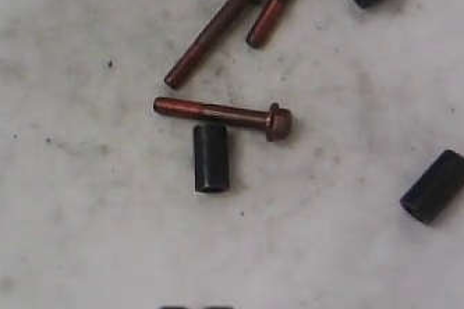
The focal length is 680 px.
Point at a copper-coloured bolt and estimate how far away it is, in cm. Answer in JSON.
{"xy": [275, 121], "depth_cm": 33.9}
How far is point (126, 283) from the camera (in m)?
0.35
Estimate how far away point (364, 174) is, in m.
0.34
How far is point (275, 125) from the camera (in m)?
0.34
